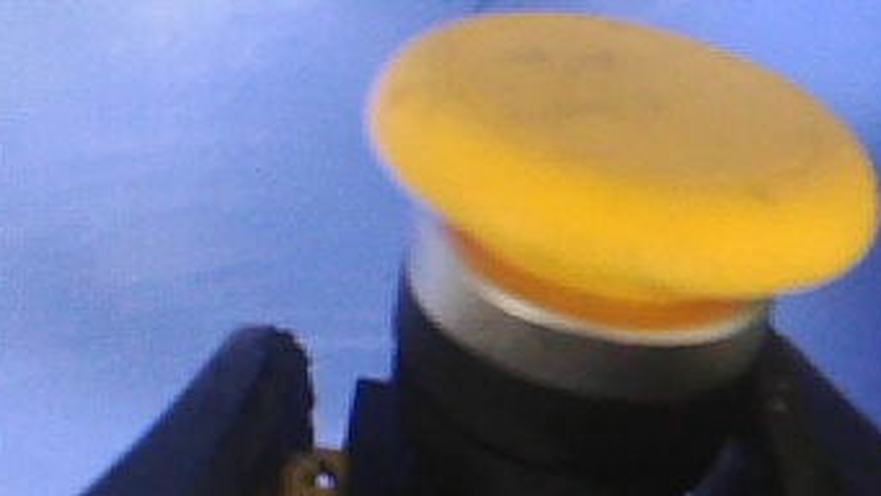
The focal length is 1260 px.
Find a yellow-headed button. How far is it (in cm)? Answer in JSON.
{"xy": [611, 161], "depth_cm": 10.0}
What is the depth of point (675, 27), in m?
0.17
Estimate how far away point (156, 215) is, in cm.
17.5
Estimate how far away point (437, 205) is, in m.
0.10
